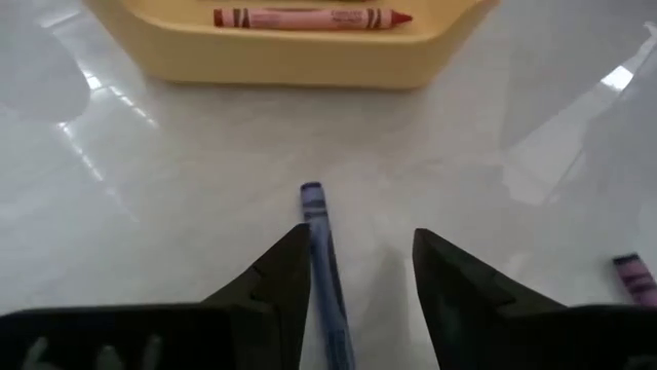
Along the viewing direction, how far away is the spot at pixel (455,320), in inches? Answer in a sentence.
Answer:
Looking through the camera, the spot at pixel (455,320) is about 3.0 in away.
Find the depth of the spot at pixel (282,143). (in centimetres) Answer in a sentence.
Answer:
The spot at pixel (282,143) has a depth from the camera of 14.1 cm.
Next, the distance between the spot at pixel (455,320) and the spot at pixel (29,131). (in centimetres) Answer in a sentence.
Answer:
The real-world distance between the spot at pixel (455,320) and the spot at pixel (29,131) is approximately 16.7 cm.
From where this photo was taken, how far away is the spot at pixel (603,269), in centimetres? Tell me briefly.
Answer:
The spot at pixel (603,269) sits 13.3 cm from the camera.
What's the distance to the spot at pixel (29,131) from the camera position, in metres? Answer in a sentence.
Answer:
The z-distance from the camera to the spot at pixel (29,131) is 0.131 m.
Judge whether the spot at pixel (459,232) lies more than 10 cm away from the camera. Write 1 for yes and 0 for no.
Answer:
1
